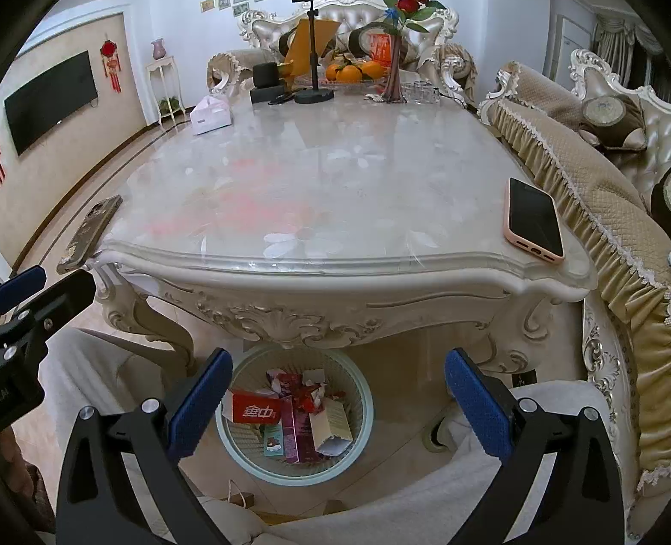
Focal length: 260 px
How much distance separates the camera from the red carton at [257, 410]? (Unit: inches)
14.5 inches.

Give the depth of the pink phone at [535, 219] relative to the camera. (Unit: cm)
22.1 centimeters.

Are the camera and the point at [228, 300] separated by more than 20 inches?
No.

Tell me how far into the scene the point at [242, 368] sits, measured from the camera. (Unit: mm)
409 millimeters.

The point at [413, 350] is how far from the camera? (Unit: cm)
63.7 centimeters.

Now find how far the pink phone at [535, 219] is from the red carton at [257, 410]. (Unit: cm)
46.7 centimeters.

